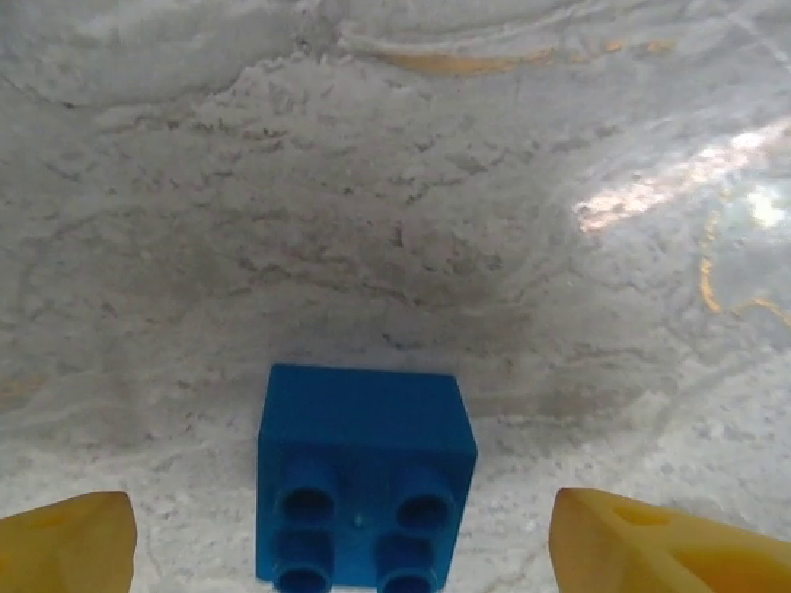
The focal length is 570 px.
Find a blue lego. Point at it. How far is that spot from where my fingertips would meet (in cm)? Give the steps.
Where the fingertips would meet: pixel (339, 523), depth ≈ 9.3 cm
Blue lego: pixel (361, 484), depth ≈ 8.4 cm
Forward = object depth - fingertip depth = 8.4 - 9.3 = -0.9 cm
Right of the fingertips ≈ 0.3 cm
Down from the fingertips ≈ -0.9 cm
Distance = √(forward² + right² + down²) = √((-0.9)² + 0.3² + (-0.9)²) = 1.3 cm
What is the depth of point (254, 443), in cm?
10.4
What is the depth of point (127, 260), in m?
0.089
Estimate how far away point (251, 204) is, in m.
0.084
